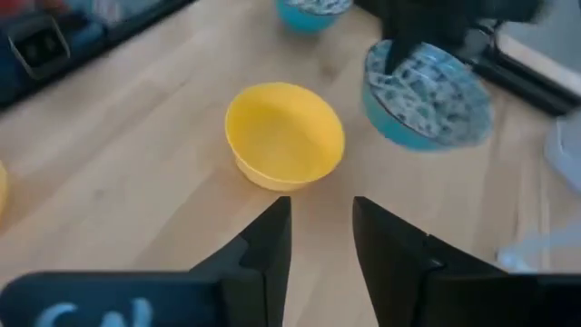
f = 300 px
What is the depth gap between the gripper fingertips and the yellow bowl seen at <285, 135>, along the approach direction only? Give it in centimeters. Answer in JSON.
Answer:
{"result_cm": 25.4}
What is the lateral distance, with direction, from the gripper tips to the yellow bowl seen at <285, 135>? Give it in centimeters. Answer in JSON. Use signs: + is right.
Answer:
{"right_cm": -1.6}
